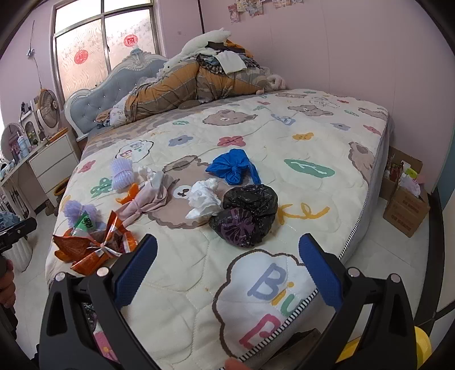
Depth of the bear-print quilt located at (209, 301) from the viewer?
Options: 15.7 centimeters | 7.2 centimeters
15.7 centimeters
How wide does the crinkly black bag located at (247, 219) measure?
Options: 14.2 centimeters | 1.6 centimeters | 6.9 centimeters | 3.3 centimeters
6.9 centimeters
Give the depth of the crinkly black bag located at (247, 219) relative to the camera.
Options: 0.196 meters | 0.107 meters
0.196 meters
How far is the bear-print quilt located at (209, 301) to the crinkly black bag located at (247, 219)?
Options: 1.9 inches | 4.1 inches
4.1 inches
